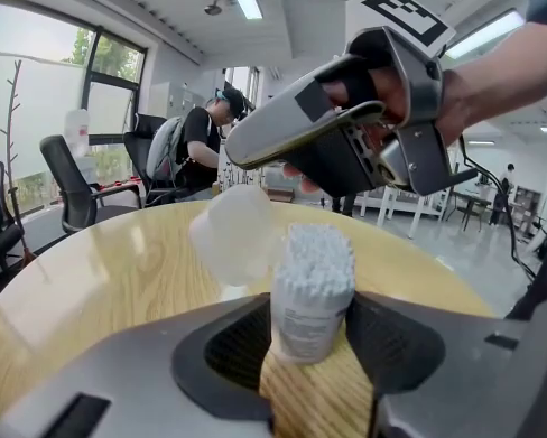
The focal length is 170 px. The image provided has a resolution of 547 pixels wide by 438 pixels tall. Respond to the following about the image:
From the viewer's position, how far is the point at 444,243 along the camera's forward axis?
5.319ft

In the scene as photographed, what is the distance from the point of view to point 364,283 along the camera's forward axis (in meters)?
0.169

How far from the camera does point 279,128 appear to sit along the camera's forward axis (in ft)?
0.313

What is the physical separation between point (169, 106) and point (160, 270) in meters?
2.816

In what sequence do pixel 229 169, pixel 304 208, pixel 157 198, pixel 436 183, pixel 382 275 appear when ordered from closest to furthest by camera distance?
pixel 436 183, pixel 382 275, pixel 229 169, pixel 304 208, pixel 157 198

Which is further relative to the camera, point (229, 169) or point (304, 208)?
point (304, 208)

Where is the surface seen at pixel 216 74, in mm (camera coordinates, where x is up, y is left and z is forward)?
(3411, 1497, 3283)

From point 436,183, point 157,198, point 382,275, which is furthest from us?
point 157,198

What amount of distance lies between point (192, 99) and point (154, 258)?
3.228 metres

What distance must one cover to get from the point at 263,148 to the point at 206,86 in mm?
4449

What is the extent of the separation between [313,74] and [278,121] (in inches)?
1.54

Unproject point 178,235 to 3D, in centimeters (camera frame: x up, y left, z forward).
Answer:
(-2.6, 14.3, 24.7)

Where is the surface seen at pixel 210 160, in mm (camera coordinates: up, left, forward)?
(323, 363, 918)

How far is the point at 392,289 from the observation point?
0.156 metres

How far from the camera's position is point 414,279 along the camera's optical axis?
165 millimetres

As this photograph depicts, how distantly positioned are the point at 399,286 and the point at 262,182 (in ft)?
0.917

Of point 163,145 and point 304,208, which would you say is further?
point 163,145

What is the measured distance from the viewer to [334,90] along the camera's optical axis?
0.085 m

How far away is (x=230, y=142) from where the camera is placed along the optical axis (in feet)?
0.347

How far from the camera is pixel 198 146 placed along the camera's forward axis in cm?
86.2

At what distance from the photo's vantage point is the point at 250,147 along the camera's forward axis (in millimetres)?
103
